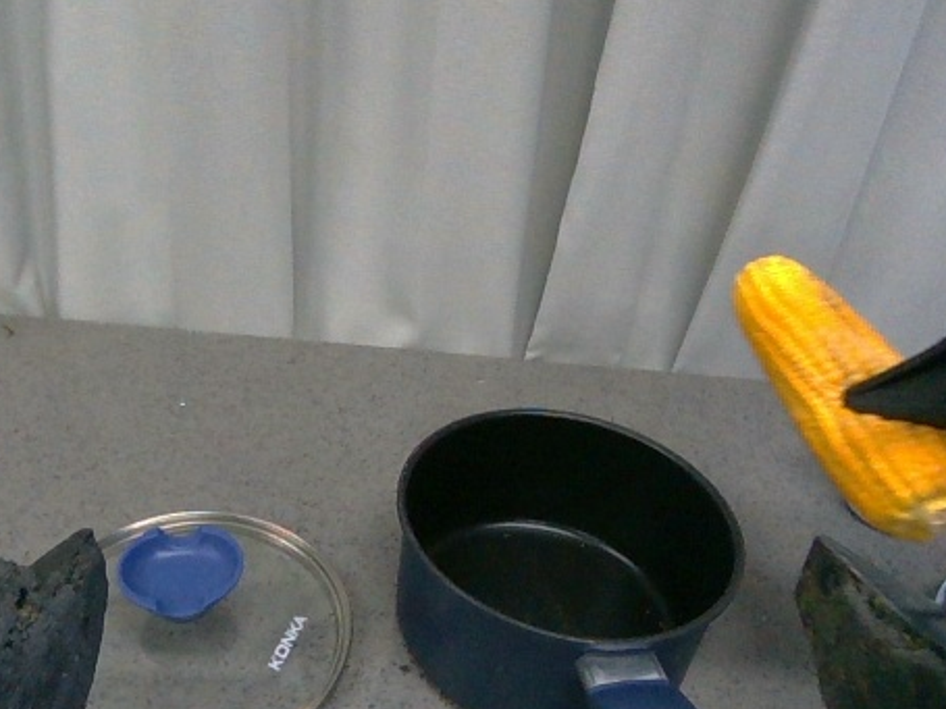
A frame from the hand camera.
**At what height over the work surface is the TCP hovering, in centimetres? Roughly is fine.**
28

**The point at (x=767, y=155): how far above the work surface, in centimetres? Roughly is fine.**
20

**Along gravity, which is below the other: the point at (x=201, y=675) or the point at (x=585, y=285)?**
point at (x=201, y=675)

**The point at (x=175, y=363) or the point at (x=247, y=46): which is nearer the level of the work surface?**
point at (x=175, y=363)

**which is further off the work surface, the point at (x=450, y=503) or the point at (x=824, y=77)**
point at (x=824, y=77)

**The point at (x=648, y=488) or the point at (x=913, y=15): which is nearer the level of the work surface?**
point at (x=648, y=488)

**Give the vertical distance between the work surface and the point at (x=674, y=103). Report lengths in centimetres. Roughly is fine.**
23

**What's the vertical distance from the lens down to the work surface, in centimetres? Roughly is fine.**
35

